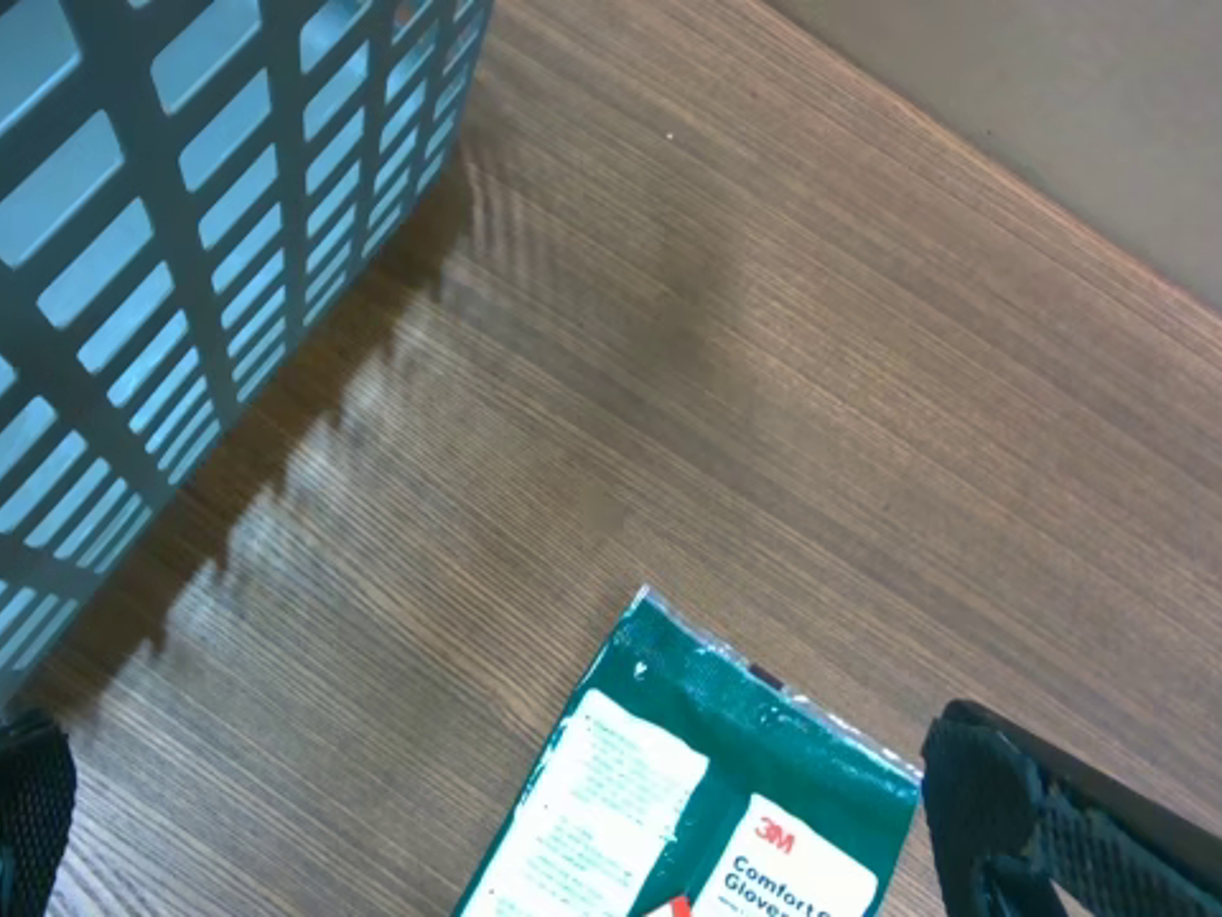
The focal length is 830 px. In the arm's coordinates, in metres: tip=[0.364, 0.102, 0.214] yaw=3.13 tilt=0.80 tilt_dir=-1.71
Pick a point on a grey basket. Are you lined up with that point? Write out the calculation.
Grey basket: at (47, 202)
Spot straight below the gripper: (419, 746)
Gap right in the picture ≈ -0.071 m
Gap up in the picture ≈ 0.081 m
Picture right, in the arm's axes = (cos(yaw), sin(yaw)) = (cos(3.13), sin(3.13)) = (-1.000, 0.012)
Picture up, in the arm's axes = (-sin(yaw), cos(yaw)) = (-0.012, -1.000)
Move = gap right × picture right + gap up × picture up = -0.071 × (-1.000, 0.012) + 0.081 × (-0.012, -1.000) = (0.070, -0.082) m
Goal = tip + move = (0.364, 0.102) + (0.070, -0.082) = (0.434, 0.020) m
Distance to move = √(0.070² + (-0.082)²) = 0.108 m
Lined up (within 0.02 m)? 0.108 ≥ 0.02, so no
